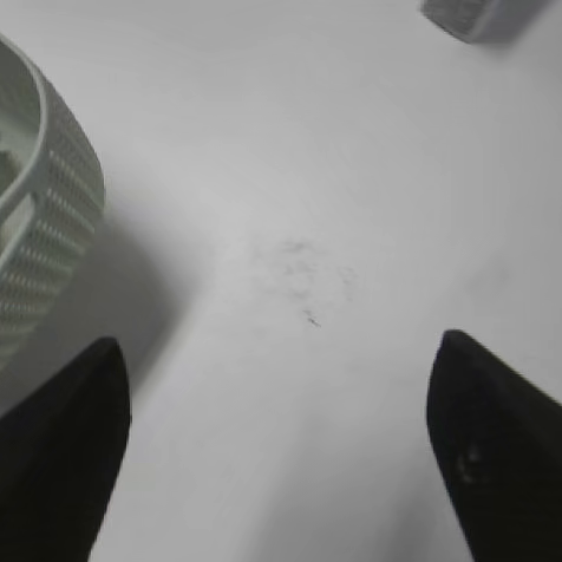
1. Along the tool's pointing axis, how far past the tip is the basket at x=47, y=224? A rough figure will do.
Ignoring sideways offset, the basket at x=47, y=224 is ahead of the fingertips along the gripper's axis by 0.09m.
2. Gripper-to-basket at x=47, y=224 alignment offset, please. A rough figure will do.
The alignment correction needed for the basket at x=47, y=224 in the gripper's own frame is 0.08m to the left and 0.00m up.
